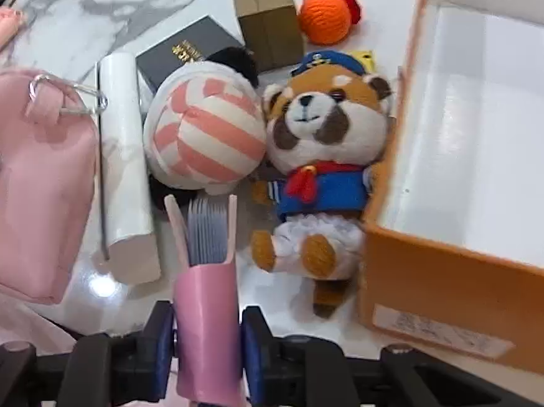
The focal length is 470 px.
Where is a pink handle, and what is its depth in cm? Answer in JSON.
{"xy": [205, 297], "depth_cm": 12.2}
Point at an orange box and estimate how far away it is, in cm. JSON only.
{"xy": [540, 219], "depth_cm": 22.4}
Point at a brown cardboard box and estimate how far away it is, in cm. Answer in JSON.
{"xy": [264, 0], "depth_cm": 30.0}
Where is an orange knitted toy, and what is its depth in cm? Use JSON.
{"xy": [326, 17], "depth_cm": 31.7}
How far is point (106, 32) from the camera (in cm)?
45.4
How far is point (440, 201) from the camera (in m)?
0.251
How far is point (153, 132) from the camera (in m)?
0.238
